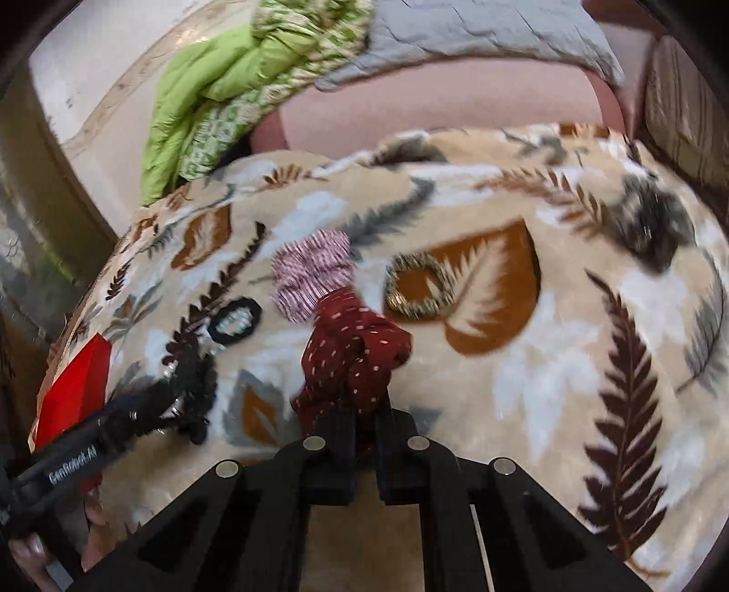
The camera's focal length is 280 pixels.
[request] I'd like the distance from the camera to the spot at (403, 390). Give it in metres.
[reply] 0.161 m.
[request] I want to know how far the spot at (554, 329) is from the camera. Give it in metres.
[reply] 0.160 m.
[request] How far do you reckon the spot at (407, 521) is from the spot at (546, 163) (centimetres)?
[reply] 43.2 cm.
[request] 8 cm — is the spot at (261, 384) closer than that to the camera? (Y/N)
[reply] N.
